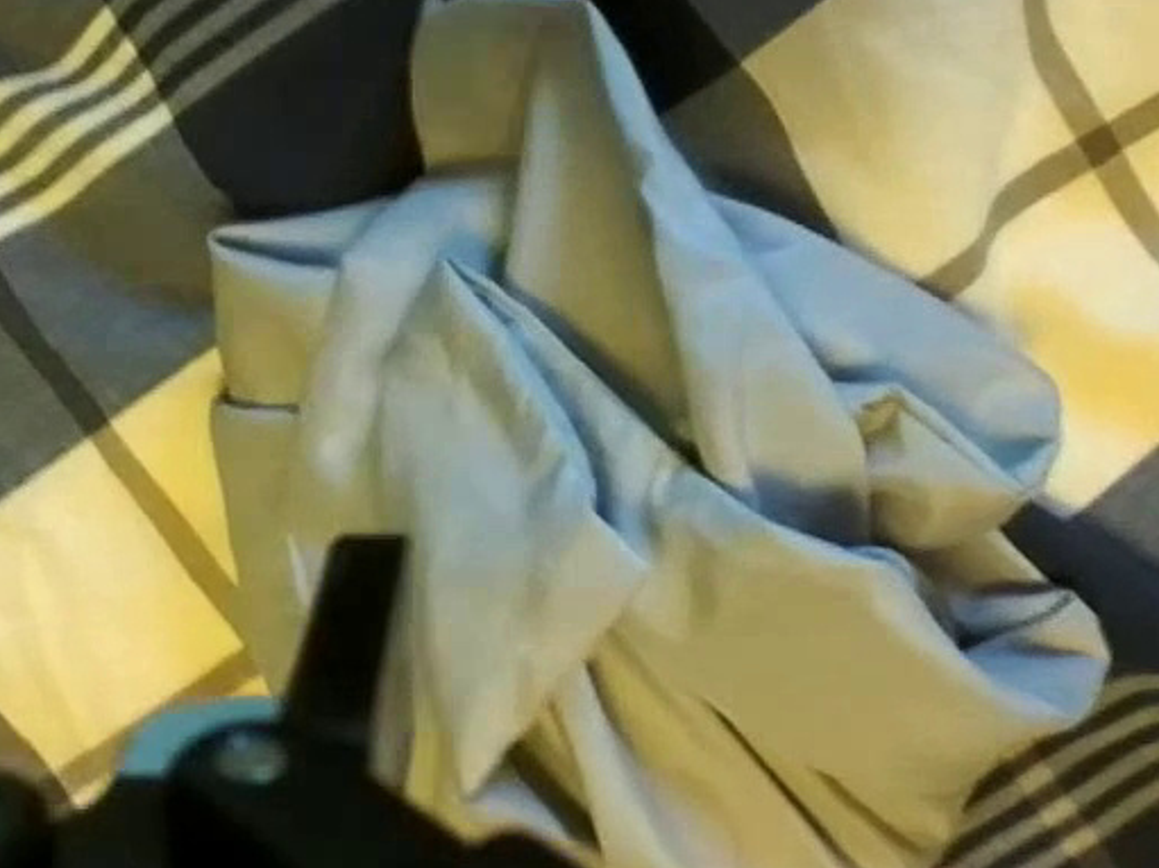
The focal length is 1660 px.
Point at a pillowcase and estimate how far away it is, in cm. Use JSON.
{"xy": [640, 449], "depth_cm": 38.1}
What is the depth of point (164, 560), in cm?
47.6
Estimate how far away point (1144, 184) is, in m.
0.444
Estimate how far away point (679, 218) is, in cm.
37.8
